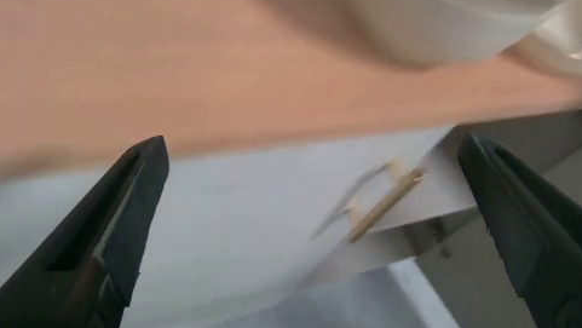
- Who's farther from the camera here, the spot at pixel column 32, row 291 or the spot at pixel column 363, row 280? Reply in plain English.
- As for the spot at pixel column 32, row 291 and the spot at pixel column 363, row 280, the farther away is the spot at pixel column 363, row 280.
- What's the additional depth of the spot at pixel column 428, row 58 compared with the spot at pixel column 26, row 17? Reply in plain English.
- The additional distance from the camera to the spot at pixel column 428, row 58, beyond the spot at pixel column 26, row 17, is 0.073m.
- How far back is the spot at pixel column 300, row 312 relative to the spot at pixel column 457, row 183, as seen by the camera? Reply in plain English.
- Subtracting the depth of the spot at pixel column 457, row 183 from that of the spot at pixel column 300, row 312 gives 0.157m.
- What's the spatial distance between the spot at pixel column 182, row 16 and the spot at pixel column 428, row 58? Reply in plain English.
- The estimated distance from the spot at pixel column 428, row 58 to the spot at pixel column 182, row 16 is 0.164m.
- How far back from the lens is the spot at pixel column 182, row 16? Reply in plain English.
- The spot at pixel column 182, row 16 sits 0.237m from the camera.
